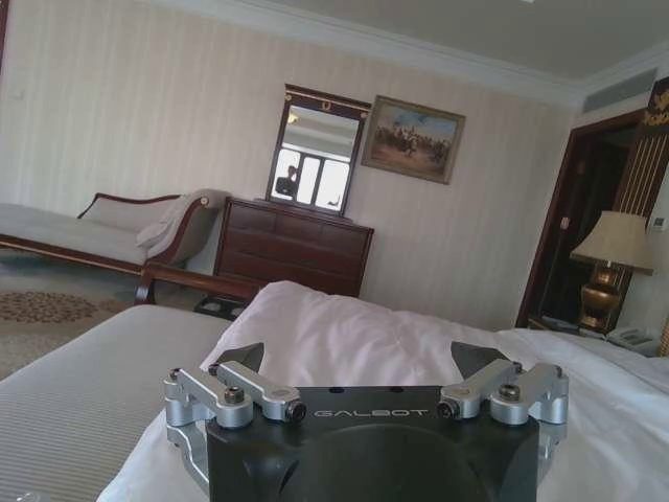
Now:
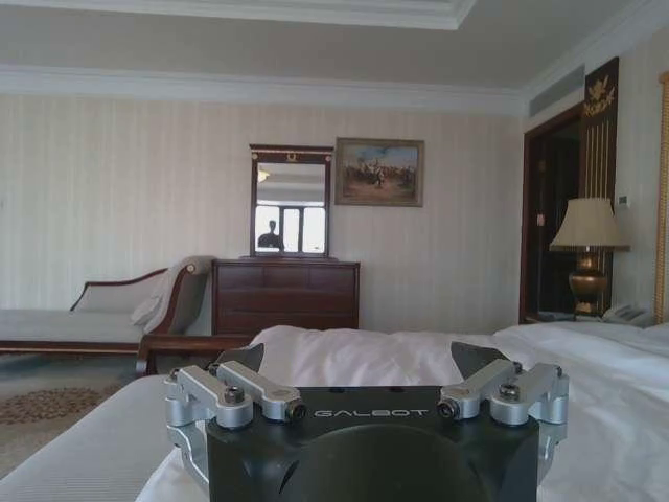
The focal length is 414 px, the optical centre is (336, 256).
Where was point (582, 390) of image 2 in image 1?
[586, 416]
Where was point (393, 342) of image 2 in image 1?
[399, 322]
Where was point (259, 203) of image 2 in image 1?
[283, 146]
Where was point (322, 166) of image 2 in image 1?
[355, 122]
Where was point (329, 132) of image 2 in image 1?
[370, 87]
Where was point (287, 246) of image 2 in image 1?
[303, 196]
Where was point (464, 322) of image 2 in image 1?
[463, 308]
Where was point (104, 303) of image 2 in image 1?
[111, 218]
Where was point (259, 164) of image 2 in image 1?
[291, 107]
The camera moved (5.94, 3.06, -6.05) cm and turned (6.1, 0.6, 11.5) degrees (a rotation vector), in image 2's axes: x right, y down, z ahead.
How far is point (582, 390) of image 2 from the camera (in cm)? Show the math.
In image 1: (586, 416)
Lens distortion: small
Without the rotation = (586, 416) rotated by (-6.1, -0.6, -11.5) degrees = (623, 412)
Disparity in x = 623 − 582 = 41 px
Pixels from centre = 623 − 336 = 287 px
Depth = (focal length × move right − pixels from centre × move ahead) ÷ disparity = (414 × 5.94 − 287 × (-6.05)) ÷ 41 = (2459.16 − (-1736.35)) ÷ 41 = 4195.51 ÷ 41 = 102.3 cm
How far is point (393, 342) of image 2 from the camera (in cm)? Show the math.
In image 1: (399, 322)
Lens distortion: small
Without the rotation = (399, 322) rotated by (-6.1, -0.6, -11.5) degrees = (412, 354)
Disparity in x = 412 − 393 = 19 px
Pixels from centre = 412 − 336 = 76 px
Depth = (focal length × move right − pixels from centre × move ahead) ÷ disparity = (414 × 5.94 − 76 × (-6.05)) ÷ 19 = (2459.16 − (-459.8)) ÷ 19 = 2918.96 ÷ 19 = 153.6 cm
